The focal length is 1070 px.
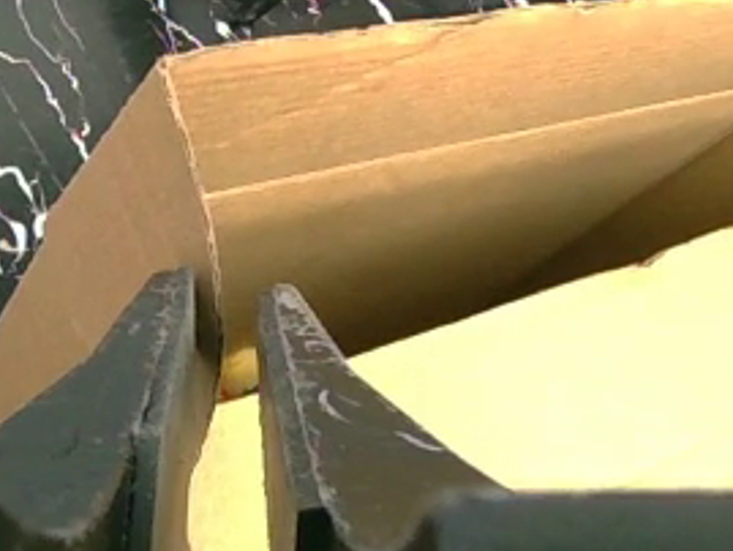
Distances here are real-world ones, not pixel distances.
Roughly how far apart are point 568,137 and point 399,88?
0.084 metres

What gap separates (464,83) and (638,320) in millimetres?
76

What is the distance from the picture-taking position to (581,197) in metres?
0.326

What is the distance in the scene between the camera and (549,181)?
0.955 ft

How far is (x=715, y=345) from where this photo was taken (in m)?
0.254

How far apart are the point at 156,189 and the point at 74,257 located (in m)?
0.034

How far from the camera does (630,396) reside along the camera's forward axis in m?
0.234

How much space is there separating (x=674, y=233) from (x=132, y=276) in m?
0.243

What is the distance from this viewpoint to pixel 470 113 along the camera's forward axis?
8.42 inches

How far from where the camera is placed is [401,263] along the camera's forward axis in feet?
0.989

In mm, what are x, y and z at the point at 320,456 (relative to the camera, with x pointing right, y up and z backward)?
(-4, -14, -86)

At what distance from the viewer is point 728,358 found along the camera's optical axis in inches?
10.10

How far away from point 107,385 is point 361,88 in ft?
0.319

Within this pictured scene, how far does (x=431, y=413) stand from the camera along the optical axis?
0.668 feet

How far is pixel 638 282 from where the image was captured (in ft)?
0.806

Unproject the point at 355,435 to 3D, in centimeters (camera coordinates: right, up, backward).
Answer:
(-0.1, -1.3, -9.1)

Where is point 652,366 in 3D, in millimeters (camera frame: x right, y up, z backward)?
(61, -19, -240)

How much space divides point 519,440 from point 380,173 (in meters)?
0.061
